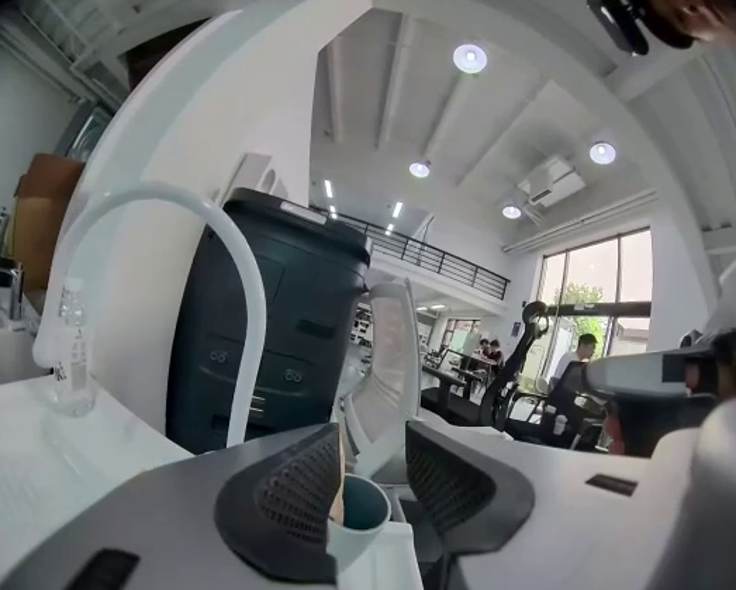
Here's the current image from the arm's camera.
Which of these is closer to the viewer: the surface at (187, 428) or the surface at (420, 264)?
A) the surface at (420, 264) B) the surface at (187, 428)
B

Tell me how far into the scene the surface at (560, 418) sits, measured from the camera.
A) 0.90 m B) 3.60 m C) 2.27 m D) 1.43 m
A

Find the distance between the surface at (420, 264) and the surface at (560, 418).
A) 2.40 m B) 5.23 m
B

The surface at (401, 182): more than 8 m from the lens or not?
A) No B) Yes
A

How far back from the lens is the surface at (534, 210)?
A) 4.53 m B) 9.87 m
A

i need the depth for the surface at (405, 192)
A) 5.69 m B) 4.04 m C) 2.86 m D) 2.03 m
A

